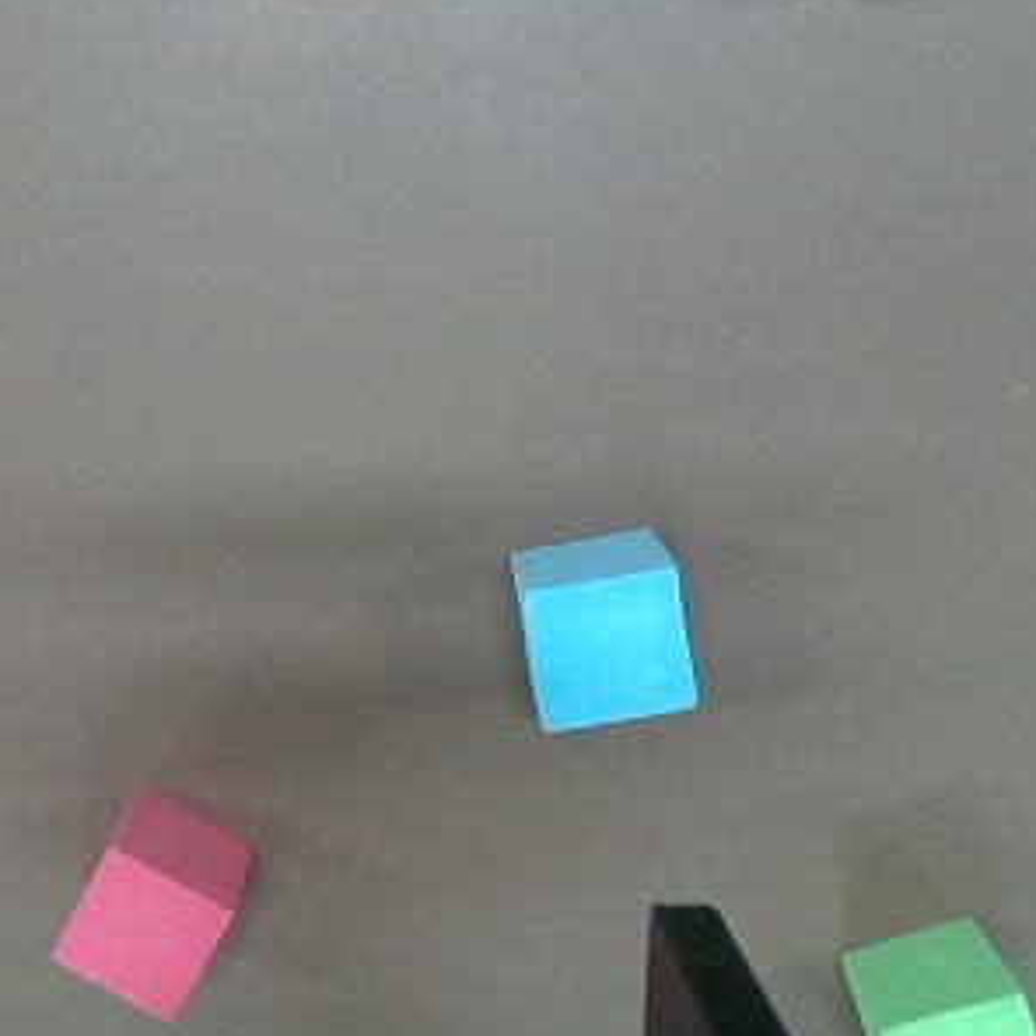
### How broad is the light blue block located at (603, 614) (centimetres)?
~6.2 centimetres.

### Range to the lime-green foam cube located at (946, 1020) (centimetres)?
~55.2 centimetres.

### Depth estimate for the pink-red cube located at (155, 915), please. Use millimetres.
~561 millimetres.

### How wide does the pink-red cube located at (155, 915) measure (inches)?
~2.3 inches.

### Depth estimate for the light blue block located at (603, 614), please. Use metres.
~0.527 metres.

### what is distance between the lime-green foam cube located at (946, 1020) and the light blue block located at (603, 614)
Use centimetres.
~22.6 centimetres.

